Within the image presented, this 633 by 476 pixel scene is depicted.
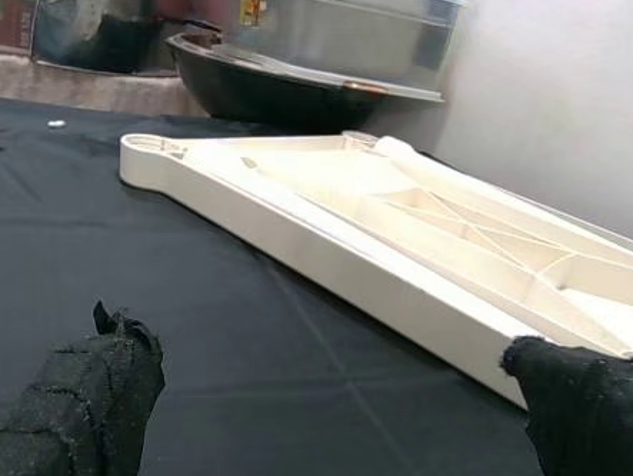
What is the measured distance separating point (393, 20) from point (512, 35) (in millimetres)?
163

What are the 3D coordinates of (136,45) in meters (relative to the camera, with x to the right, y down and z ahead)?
(-0.316, -0.339, 1.032)

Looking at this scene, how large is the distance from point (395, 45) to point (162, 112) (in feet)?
1.47

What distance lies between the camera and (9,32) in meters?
0.93

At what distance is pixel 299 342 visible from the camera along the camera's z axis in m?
0.33

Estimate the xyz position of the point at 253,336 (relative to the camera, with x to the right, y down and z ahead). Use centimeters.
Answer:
(-3.5, 5.5, 32.1)

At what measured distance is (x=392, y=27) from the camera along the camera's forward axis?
2.668 ft

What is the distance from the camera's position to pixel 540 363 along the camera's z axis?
9.8 centimetres

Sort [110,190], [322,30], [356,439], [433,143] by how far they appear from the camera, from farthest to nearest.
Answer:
[433,143] > [322,30] > [110,190] > [356,439]

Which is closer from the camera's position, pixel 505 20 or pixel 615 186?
pixel 615 186

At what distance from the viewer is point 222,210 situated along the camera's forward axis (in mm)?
453

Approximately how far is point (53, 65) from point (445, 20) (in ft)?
2.03

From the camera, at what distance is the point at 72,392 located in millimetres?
73

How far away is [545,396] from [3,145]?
0.55 meters

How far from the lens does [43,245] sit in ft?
1.20

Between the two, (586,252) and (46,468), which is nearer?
(46,468)

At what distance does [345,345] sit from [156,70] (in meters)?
0.88

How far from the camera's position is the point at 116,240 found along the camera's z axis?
1.295 ft

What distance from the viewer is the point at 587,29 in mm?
727

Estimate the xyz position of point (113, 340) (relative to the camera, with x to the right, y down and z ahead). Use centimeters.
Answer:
(-3.2, 1.6, 9.1)

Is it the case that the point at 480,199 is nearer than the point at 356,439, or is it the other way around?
the point at 356,439

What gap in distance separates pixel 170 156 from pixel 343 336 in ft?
0.81

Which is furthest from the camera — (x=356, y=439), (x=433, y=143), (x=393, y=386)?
(x=433, y=143)
